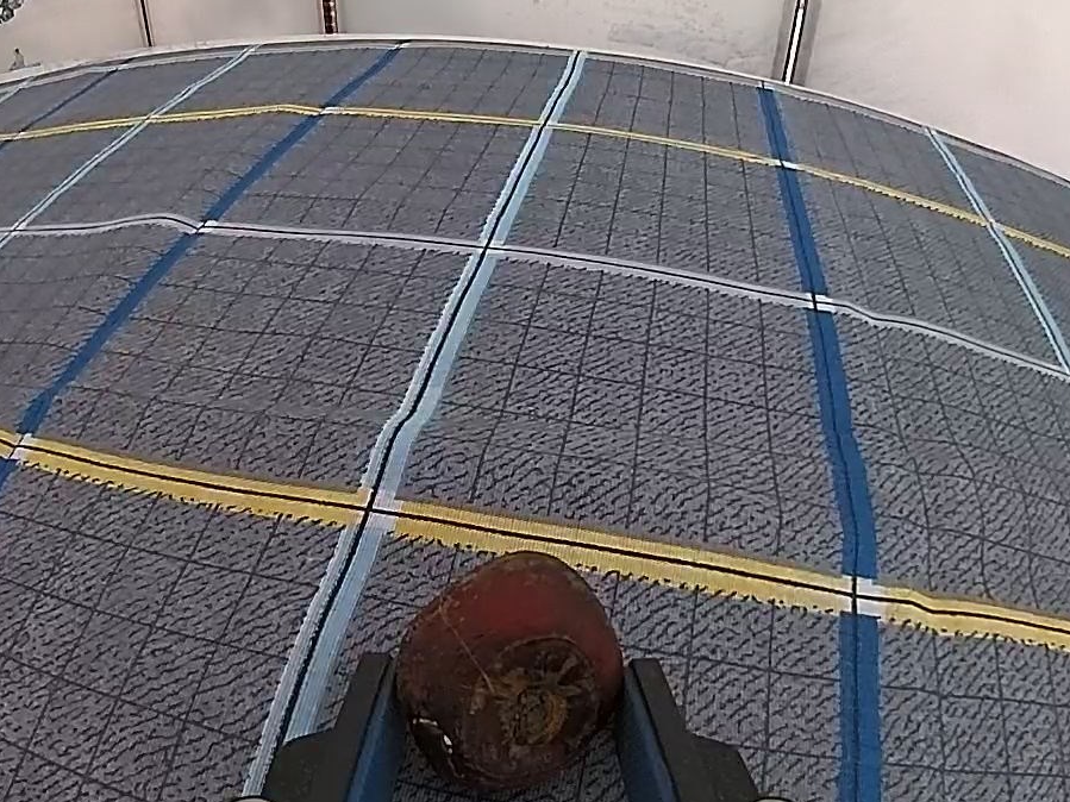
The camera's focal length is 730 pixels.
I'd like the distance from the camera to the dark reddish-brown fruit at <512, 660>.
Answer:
102 mm
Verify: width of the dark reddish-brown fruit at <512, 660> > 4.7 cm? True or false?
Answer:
False
